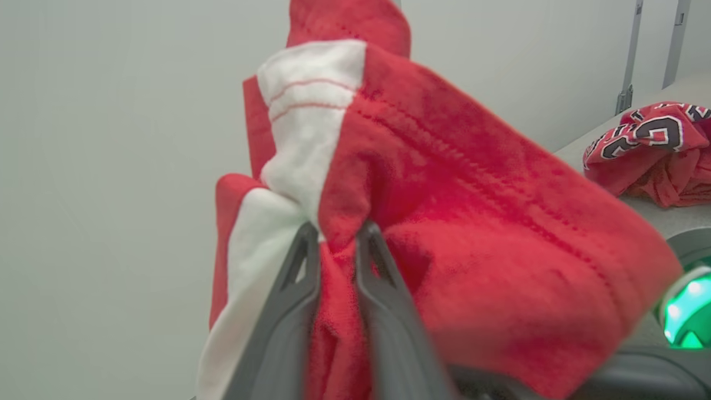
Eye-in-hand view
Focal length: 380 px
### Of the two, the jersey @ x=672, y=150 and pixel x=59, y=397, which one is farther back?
Pixel x=59, y=397 is the more distant one.

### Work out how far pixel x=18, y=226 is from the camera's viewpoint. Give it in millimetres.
Pixel x=18, y=226 sits about 429 millimetres away.

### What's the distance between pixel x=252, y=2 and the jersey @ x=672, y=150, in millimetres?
Around 538 millimetres, point to point.

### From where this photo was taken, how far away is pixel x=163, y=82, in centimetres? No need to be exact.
Looks like 48 centimetres.

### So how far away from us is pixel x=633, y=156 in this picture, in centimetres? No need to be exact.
Depth: 43 centimetres.

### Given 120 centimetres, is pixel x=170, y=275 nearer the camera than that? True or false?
true

